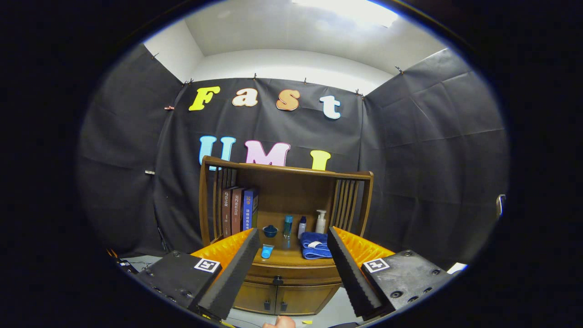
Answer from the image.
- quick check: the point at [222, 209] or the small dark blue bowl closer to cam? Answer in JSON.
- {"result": "point at [222, 209]"}
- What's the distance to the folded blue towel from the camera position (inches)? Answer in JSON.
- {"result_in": 19.0}
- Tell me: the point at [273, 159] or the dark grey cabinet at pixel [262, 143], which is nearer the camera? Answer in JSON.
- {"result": null}
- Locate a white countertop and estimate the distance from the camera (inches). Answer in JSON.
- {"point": null, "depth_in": null}
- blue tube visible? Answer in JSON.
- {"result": true}
